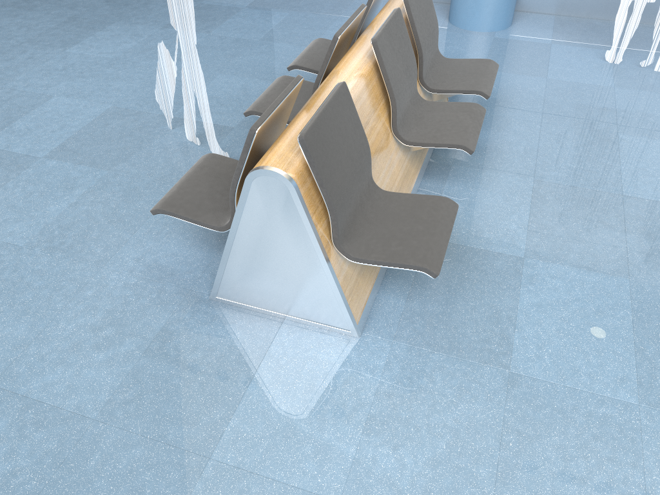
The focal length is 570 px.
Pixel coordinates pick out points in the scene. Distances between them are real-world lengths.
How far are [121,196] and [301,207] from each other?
161 cm

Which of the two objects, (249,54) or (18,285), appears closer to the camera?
(18,285)

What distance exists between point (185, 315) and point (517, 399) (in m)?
1.46

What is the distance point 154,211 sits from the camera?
99.7 inches

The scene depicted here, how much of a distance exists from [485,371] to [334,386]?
0.62m

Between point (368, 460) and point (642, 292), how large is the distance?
1.58 m

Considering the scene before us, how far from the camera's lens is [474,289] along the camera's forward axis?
271 cm

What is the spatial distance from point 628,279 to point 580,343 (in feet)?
1.77

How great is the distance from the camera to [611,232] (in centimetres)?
302

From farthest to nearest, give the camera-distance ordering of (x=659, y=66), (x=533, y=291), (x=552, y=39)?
(x=552, y=39) → (x=659, y=66) → (x=533, y=291)

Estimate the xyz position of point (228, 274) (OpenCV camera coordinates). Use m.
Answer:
(-0.45, 0.12, 2.51)

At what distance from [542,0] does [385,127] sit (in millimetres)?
3581

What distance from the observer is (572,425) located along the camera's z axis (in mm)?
2157

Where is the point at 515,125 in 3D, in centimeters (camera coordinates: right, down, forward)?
(127, -83, 390)

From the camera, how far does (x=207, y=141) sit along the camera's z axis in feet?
11.6

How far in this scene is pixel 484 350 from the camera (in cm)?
243

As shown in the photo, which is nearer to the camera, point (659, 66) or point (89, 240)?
point (89, 240)

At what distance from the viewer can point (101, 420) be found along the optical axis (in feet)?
7.15

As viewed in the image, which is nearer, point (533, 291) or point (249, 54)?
point (533, 291)

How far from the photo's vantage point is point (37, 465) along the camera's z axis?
6.71 ft

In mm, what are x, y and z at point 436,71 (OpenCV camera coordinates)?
(673, -1115, 3627)

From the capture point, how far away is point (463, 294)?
2.68 meters

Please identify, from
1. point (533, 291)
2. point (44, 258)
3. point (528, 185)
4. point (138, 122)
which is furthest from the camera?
point (138, 122)
